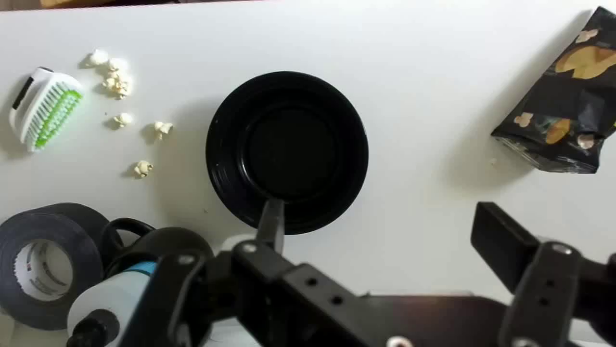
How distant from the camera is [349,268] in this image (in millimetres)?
455

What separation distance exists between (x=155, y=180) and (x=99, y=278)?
134mm

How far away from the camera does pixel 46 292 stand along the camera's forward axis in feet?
1.503

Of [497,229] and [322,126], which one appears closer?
[497,229]

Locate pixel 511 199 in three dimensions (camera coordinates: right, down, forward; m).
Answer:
(0.245, 0.030, 0.431)

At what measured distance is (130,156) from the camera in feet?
1.510

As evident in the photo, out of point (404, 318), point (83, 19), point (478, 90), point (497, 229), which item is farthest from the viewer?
point (83, 19)

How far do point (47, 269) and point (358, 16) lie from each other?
1.727 feet

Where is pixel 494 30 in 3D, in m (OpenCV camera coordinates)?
(0.213, -0.166, 0.408)

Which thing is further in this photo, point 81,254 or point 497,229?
point 81,254

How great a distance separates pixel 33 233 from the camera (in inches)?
16.98

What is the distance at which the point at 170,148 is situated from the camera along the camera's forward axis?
1.492 ft

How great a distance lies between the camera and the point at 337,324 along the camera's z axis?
2.99 inches

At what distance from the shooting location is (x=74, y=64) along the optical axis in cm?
45.2

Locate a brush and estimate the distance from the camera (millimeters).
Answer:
(48,111), 425 millimeters

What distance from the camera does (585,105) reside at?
359mm

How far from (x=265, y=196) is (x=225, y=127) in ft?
0.327

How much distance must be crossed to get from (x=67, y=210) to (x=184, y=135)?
0.572 feet
